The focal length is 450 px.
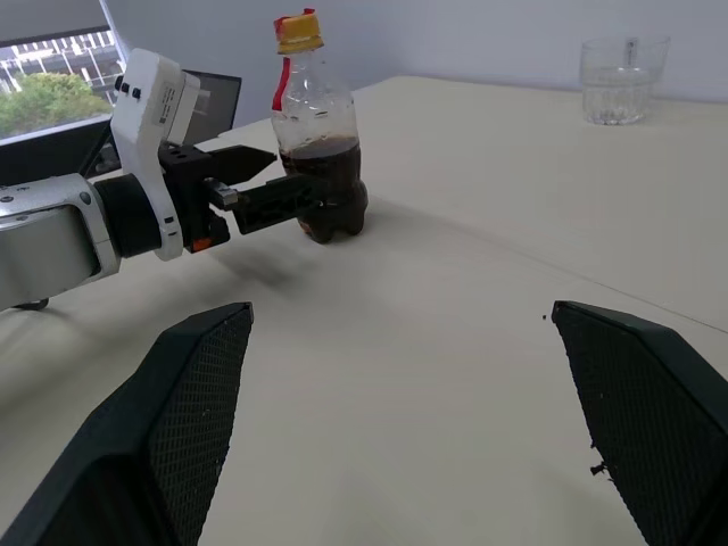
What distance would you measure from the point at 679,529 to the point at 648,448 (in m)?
0.011

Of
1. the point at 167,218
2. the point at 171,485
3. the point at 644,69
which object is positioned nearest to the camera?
the point at 171,485

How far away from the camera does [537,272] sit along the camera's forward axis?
0.287 m

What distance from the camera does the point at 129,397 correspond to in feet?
0.207

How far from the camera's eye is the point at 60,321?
1.062 feet

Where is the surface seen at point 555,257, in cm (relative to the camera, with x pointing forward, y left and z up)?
(29.7, -13.2, 0.9)

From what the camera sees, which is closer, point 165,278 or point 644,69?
point 165,278

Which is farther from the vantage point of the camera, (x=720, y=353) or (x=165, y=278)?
(x=165, y=278)

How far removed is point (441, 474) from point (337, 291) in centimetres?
14.5

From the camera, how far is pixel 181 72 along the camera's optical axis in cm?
23.8

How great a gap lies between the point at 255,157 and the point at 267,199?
63mm

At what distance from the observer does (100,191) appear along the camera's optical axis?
249 mm

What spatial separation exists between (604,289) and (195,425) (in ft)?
0.850

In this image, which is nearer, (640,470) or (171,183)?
(640,470)

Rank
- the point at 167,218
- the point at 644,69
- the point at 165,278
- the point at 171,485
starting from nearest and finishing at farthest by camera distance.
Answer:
the point at 171,485 → the point at 167,218 → the point at 165,278 → the point at 644,69

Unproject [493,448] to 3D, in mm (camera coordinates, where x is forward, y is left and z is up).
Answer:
(189, -58, -75)

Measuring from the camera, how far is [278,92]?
31.1 cm

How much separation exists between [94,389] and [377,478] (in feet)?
0.580

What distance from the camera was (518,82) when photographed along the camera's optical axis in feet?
2.096

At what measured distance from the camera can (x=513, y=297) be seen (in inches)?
10.61

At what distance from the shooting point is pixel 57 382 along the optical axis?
0.269m

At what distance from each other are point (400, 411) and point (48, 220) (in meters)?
0.199

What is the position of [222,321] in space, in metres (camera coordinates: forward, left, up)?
(0.085, 0.025, -0.009)
